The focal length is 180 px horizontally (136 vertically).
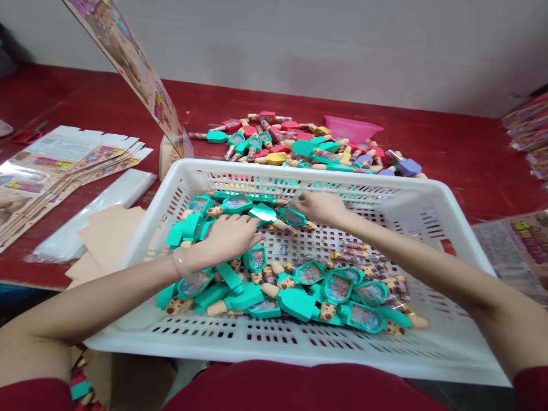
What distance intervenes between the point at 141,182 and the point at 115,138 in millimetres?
276

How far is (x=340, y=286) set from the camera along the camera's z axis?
1.291 ft

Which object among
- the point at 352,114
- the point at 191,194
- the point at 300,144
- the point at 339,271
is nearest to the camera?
the point at 339,271

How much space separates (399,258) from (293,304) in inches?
8.98

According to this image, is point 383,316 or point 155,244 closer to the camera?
point 155,244

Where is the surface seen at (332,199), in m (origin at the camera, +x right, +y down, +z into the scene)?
(0.110, -0.015, 0.353)

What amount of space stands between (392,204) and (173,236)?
562mm

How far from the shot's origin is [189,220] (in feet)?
1.27

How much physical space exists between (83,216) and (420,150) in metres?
1.20

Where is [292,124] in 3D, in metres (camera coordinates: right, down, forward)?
(0.070, -0.436, 0.740)

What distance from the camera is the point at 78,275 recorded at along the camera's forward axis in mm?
388

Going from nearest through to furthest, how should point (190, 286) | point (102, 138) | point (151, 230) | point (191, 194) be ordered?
point (151, 230), point (190, 286), point (191, 194), point (102, 138)

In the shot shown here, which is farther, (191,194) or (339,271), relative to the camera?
(191,194)

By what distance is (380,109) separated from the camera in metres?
0.84

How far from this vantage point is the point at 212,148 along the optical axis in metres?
0.66

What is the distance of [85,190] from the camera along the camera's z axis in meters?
0.51

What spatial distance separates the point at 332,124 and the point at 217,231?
0.67 m

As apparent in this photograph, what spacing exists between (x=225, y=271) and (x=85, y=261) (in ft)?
1.15

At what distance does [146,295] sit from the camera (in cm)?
21.2

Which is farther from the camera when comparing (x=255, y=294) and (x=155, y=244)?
(x=255, y=294)

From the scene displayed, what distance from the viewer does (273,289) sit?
0.38 m

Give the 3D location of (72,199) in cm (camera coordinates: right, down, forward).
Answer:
(-60.5, -2.4, 49.4)

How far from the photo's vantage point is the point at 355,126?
668 millimetres
